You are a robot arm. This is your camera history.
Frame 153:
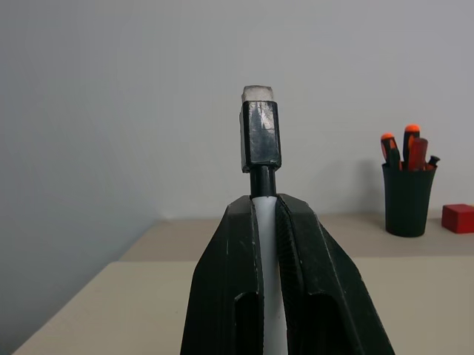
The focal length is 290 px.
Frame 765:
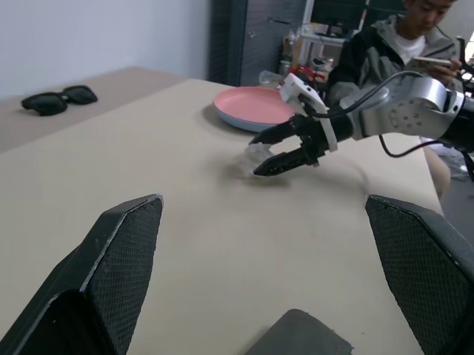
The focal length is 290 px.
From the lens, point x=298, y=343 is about 19 centimeters away.
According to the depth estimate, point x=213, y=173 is 41 centimeters from the camera.
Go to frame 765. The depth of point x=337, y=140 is 38 centimeters.
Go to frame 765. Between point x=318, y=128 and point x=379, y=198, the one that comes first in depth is point x=379, y=198.
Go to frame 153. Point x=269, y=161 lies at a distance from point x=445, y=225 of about 55 centimeters.
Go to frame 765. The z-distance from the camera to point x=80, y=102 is 58 centimeters.
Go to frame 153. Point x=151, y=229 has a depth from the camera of 60 centimeters.
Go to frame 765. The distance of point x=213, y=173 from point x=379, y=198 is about 33 centimeters.
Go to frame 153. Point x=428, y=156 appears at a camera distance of 57 centimeters.
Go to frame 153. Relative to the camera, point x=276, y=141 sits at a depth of 10 centimeters.
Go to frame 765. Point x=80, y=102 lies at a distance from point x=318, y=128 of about 48 centimeters.
